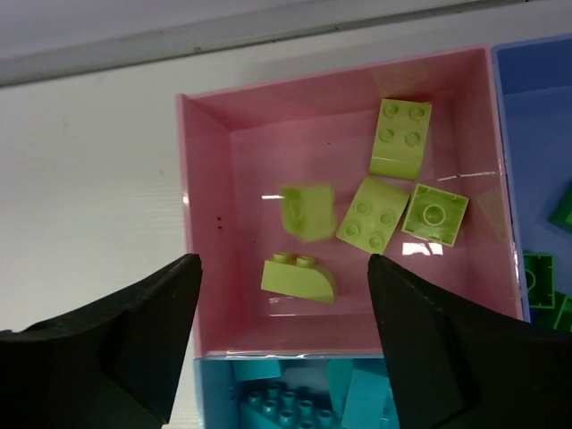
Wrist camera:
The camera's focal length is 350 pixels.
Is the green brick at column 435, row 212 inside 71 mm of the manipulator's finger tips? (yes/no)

No

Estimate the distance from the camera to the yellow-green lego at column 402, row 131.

224 mm

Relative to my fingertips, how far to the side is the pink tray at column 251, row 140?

24 mm to the left

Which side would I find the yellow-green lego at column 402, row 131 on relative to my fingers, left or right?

Right

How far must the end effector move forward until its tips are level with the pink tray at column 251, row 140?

132 mm

